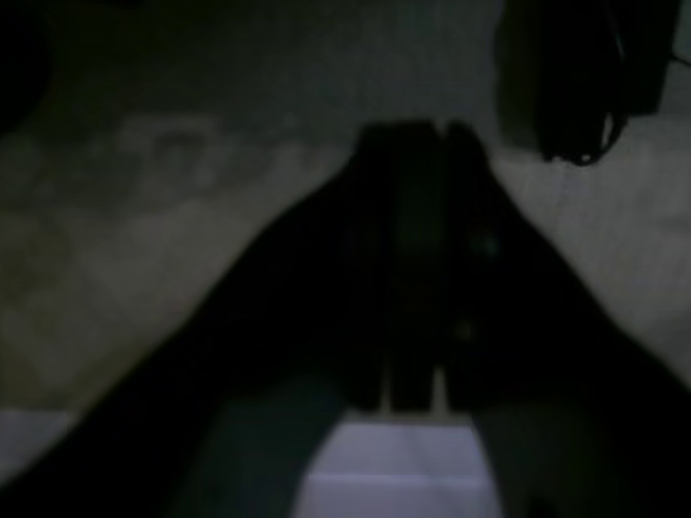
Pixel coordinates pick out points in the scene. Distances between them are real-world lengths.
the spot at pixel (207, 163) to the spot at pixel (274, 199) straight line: 9.0cm.
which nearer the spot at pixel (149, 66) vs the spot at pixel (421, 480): The spot at pixel (149, 66).
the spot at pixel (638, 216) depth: 80.0cm.
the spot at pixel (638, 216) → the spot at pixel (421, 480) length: 52.7cm.
